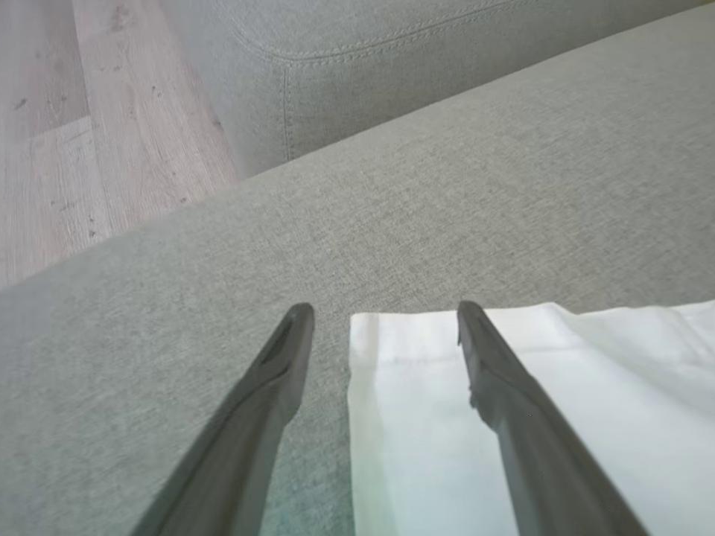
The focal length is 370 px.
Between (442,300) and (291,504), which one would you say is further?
(442,300)

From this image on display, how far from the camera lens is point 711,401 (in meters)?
0.10

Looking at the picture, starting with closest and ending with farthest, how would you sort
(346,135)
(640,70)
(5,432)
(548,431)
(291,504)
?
(548,431) < (291,504) < (5,432) < (640,70) < (346,135)

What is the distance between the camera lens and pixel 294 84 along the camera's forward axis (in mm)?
295

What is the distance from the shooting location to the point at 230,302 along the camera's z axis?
14.1cm

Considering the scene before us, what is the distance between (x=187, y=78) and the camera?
83.0 cm

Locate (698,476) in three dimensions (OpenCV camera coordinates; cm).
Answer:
(9.1, 5.6, 8.5)

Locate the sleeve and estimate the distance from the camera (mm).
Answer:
(578, 402), 102 mm

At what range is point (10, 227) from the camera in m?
0.68

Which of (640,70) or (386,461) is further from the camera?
(640,70)

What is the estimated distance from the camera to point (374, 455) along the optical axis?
0.341 feet

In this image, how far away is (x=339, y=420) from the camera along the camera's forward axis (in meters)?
0.11

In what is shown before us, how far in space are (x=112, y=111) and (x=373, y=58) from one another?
2.483ft

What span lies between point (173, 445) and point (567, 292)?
0.460ft

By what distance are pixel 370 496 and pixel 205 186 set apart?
67.1cm

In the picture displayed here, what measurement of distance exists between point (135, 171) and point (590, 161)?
77.2 centimetres

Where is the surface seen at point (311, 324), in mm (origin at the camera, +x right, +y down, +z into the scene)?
(-12, 16, 101)

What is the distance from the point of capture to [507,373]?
7.5 centimetres
